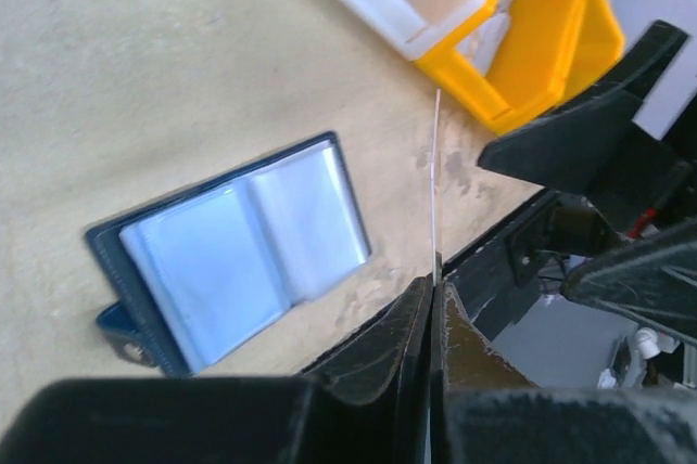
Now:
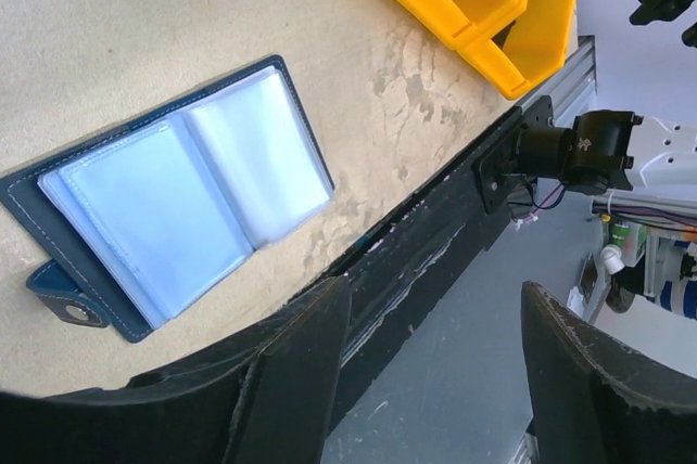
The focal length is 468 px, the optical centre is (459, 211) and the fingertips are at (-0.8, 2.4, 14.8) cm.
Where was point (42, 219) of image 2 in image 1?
[118, 265]
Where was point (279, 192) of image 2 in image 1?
[321, 253]
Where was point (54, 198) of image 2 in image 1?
[130, 248]
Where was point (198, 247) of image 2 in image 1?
[242, 300]
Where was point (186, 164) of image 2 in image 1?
[243, 224]
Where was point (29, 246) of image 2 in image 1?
[104, 287]
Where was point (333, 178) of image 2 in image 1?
[371, 243]
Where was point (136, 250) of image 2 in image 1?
[189, 299]
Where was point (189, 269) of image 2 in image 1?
[232, 319]
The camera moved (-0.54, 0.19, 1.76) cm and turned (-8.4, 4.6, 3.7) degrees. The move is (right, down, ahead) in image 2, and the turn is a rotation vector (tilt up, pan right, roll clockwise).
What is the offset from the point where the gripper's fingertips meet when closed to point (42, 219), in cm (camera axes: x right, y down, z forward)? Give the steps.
Match in image 1: (118, 265)
Lens distortion: small
Corrected for the turn = (118, 265) rotated by (8.4, -4.6, -3.7) degrees = (63, 222)
Shift in x = 63 - 42 = 21 px
Pixels from centre = 63 - 459 = -396 px
Depth = (focal length * move right - pixels from centre * move ahead) / shift = (468 * (-0.54) - (-396) * 1.76) / 21 = (-252.72 - (-696.96)) / 21 = 444.24 / 21 = 21.2 cm
Right of the camera: about -19.1 cm
Down from the camera: about 0.4 cm
From the fingertips = (right, down, depth) - fingertips = (-19.1, 0.4, 21.2) - (-0.8, 2.4, 14.8) = (-18.3, -2.0, 6.4) cm
If I closed now, would that point be between the fingertips? no
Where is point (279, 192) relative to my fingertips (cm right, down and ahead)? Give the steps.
Match in image 1: (321, 253)
Lens distortion: small
Corrected for the turn = (321, 253) rotated by (8.4, -4.6, -3.7) degrees = (281, 195)
Shift in y = 195 - 192 = 3 px, too small to triangulate
Estimated depth: about 29.6 cm
Right of the camera = (x - centre x) * depth / focal length = (279 - 459) * 29.6 / 468 = -11.4 cm
Down from the camera = (y - centre y) * depth / focal length = (192 - 211) * 29.6 / 468 = -1.2 cm
From the fingertips = (right, down, depth) - fingertips = (-11.4, -1.2, 29.6) - (-0.8, 2.4, 14.8) = (-10.6, -3.6, 14.8) cm
If I closed now, would that point be between the fingertips? no
